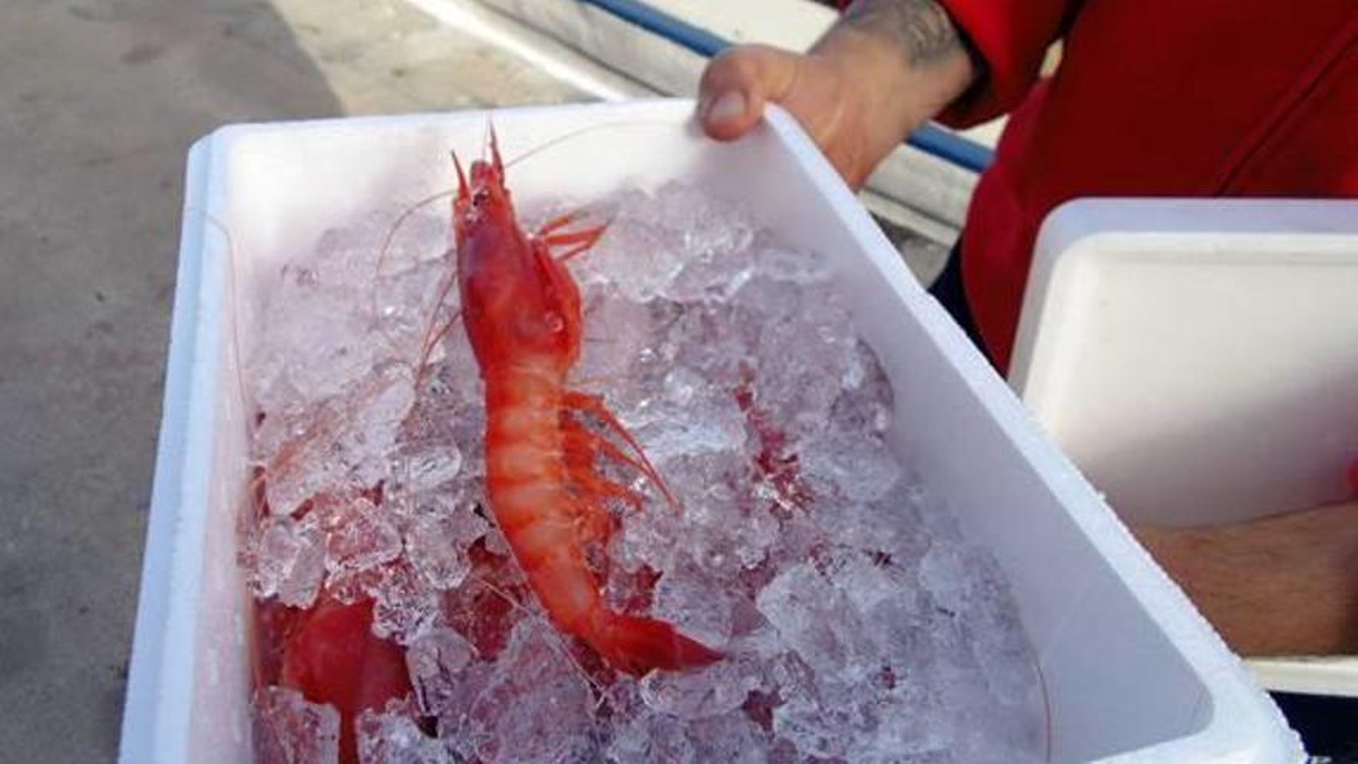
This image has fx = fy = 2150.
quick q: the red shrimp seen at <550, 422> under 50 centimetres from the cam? No.
